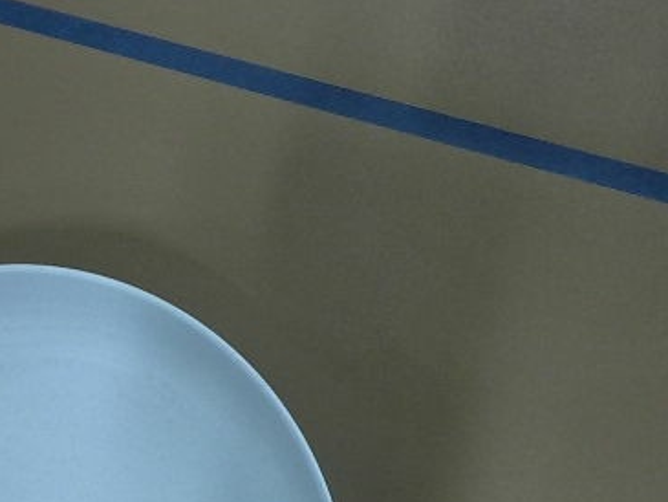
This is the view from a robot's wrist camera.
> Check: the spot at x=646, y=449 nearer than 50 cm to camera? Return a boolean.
true
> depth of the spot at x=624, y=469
approximately 28.9 cm
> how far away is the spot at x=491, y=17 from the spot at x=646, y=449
approximately 15.9 cm
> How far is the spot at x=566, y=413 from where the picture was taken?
approximately 29.2 cm
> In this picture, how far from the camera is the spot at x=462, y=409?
approximately 29.7 cm
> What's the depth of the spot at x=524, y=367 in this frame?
approximately 29.4 cm
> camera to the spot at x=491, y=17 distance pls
approximately 29.7 cm
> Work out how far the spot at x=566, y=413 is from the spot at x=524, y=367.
approximately 2.1 cm
